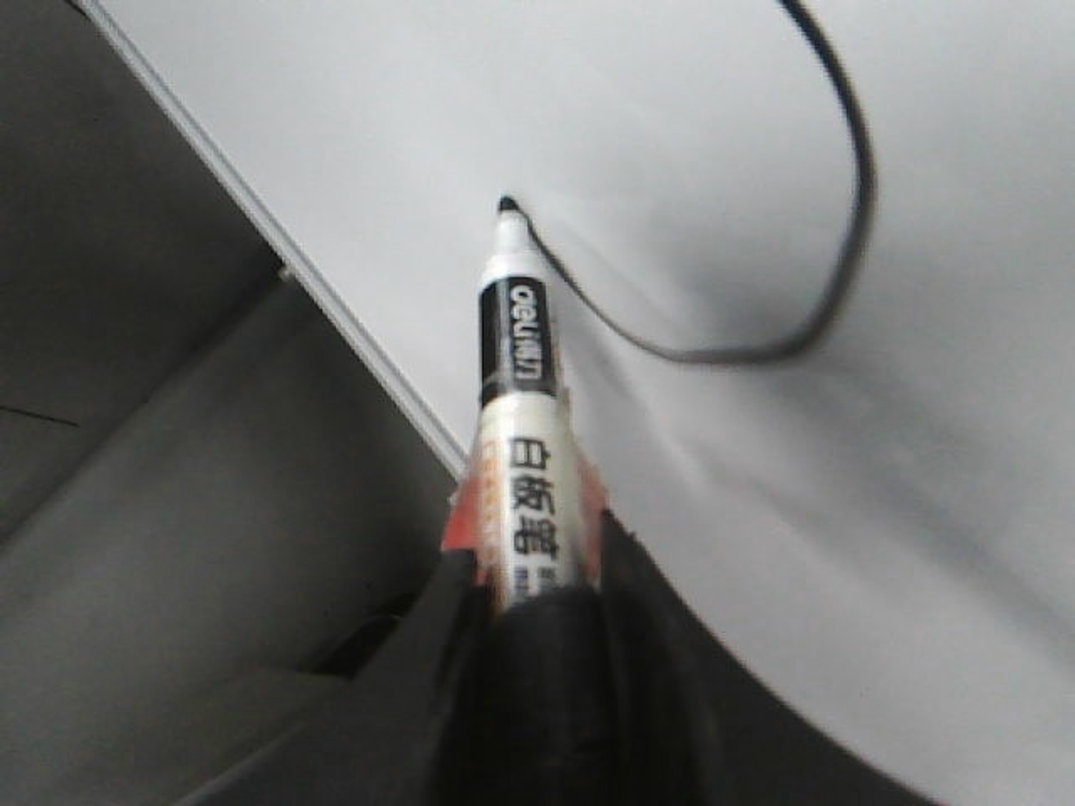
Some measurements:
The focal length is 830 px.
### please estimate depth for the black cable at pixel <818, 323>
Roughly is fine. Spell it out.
One hundred thirty-five millimetres.

